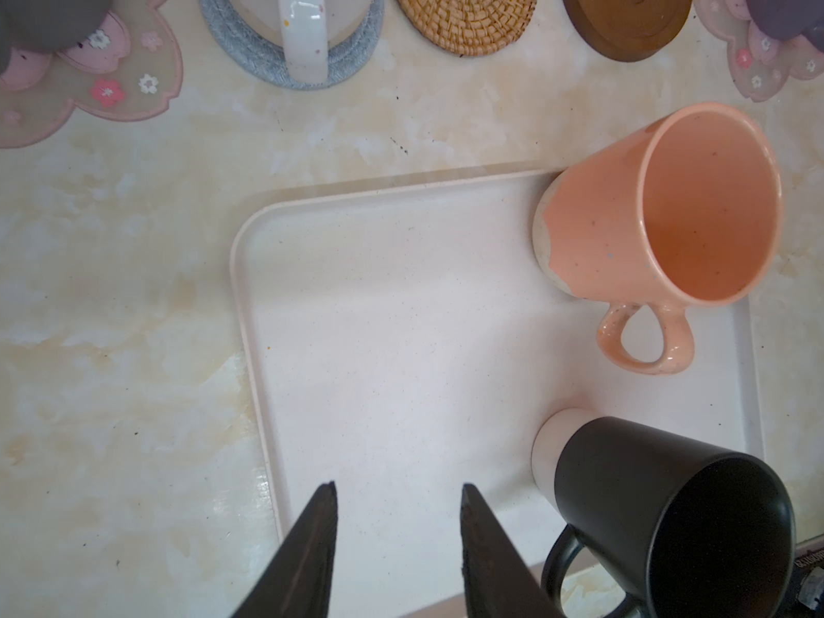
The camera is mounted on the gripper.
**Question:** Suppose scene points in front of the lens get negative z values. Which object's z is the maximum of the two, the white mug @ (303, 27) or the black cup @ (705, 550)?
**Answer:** The white mug.

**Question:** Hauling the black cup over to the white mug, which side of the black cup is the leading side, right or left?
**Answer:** Left.

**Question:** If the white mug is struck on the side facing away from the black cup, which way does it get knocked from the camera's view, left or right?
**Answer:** Right.

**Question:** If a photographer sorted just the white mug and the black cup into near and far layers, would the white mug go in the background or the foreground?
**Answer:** The foreground.

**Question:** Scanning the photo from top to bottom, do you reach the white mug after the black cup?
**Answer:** No.

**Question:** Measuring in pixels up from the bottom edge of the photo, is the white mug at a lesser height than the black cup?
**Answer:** No.

